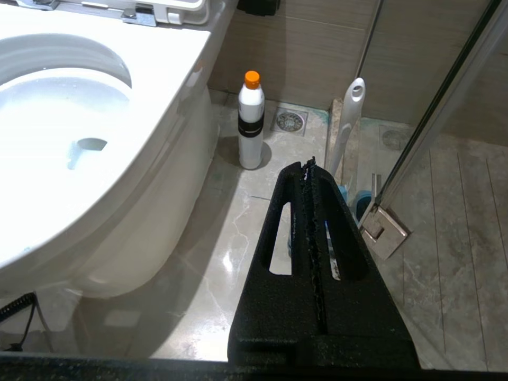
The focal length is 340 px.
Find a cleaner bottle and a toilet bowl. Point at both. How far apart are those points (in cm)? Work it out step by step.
Cleaner bottle: at (251, 124), depth: about 79.0 cm
Toilet bowl: at (62, 159), depth: about 61.7 cm
Offset in the image plane: about 34.5 cm
Depth offset = 79.0 - 61.7 = 17.3 cm
Distance = sqrt(offset in the image plane^2 + depth offset^2) = sqrt(34.5^2 + 17.3^2) = 38.6 cm
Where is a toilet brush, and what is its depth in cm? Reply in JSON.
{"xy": [348, 121], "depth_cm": 48.7}
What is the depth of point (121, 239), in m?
0.59
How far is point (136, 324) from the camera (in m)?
0.69
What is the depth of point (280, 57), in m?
0.93
